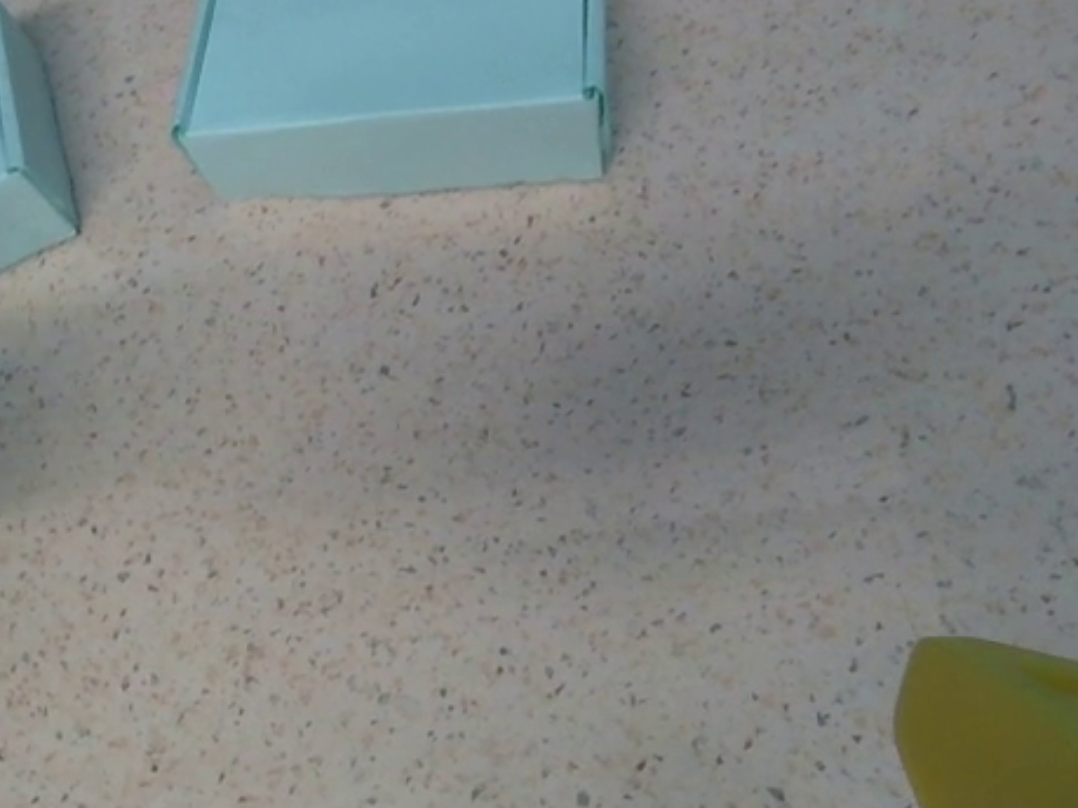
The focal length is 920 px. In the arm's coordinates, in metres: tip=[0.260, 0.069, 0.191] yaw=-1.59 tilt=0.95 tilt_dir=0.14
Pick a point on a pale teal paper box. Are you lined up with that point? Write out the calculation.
Pale teal paper box: at (412, 48)
Where the gripper would land, going straight down: (576, 764)
Error right in the image ≈ -0.035 m
Error up in the image ≈ 0.225 m
Image right, in the arm's axes = (cos(yaw), sin(yaw)) = (cos(-1.59), sin(-1.59)) = (-0.019, -1.000)
Image up, in the arm's axes = (-sin(yaw), cos(yaw)) = (1.000, -0.019)
Move = error right · image right + error up · image up = -0.035 · (-0.019, -1.000) + 0.225 · (1.000, -0.019) = (0.226, 0.031) m
Target = tip + move = (0.260, 0.069) + (0.226, 0.031) = (0.486, 0.100) m
Length of the move = √(0.226² + 0.031²) = 0.228 m
Lined up (within 0.02 m)? 0.228 ≥ 0.02, so no
